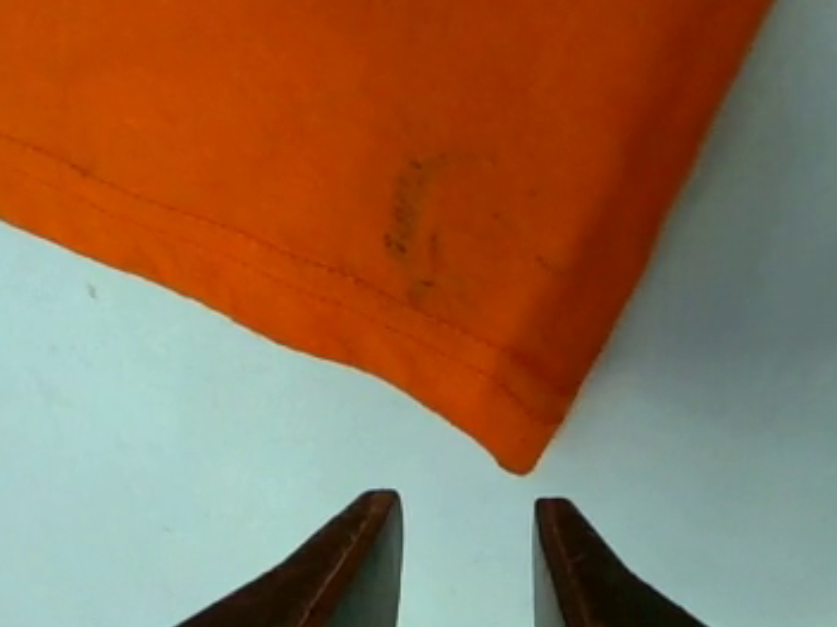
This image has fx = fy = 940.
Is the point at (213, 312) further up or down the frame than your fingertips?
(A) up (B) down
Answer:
(A) up
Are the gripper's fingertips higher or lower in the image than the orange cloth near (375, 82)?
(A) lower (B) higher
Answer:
(A) lower
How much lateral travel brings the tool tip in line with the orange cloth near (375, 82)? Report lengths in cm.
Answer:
1.4 cm to the left
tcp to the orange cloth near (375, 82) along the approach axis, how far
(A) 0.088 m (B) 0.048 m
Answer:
(B) 0.048 m
